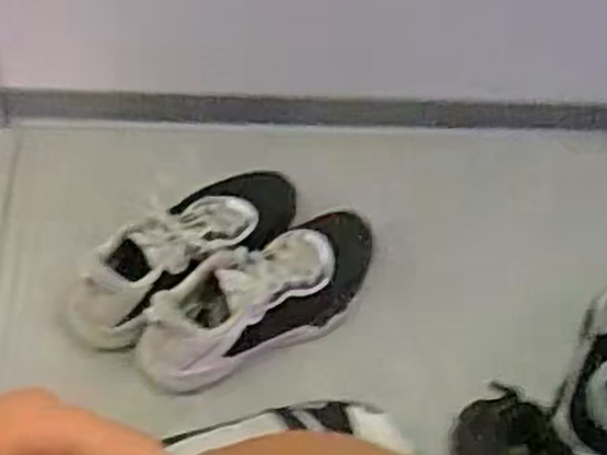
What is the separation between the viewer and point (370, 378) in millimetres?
1139

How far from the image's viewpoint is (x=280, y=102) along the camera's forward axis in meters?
1.133

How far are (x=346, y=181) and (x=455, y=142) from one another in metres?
0.161

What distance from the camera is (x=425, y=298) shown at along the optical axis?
1135 mm

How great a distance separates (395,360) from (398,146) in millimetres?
289

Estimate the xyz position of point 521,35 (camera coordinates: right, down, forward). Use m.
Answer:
(0.261, -0.231, 1.030)

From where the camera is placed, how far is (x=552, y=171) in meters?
1.159

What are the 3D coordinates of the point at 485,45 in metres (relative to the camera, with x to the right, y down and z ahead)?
(0.220, -0.221, 1.039)

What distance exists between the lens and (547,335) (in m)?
1.129

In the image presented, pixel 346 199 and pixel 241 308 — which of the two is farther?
pixel 346 199

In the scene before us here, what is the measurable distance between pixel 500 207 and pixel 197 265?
0.456m

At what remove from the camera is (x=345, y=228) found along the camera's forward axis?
1000 millimetres

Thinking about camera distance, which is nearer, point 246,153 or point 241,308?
point 241,308

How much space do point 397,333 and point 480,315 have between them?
11.2 cm

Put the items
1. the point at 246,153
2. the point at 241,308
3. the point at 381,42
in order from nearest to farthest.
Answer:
the point at 241,308 < the point at 381,42 < the point at 246,153

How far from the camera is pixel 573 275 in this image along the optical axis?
44.21 inches

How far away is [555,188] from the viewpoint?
1156 mm

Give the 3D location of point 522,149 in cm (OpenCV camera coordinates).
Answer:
(29.8, -10.6, 116.7)

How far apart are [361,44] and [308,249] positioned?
10.16 inches

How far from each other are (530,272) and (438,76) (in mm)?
285

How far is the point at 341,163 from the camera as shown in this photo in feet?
3.748

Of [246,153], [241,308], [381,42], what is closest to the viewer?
[241,308]
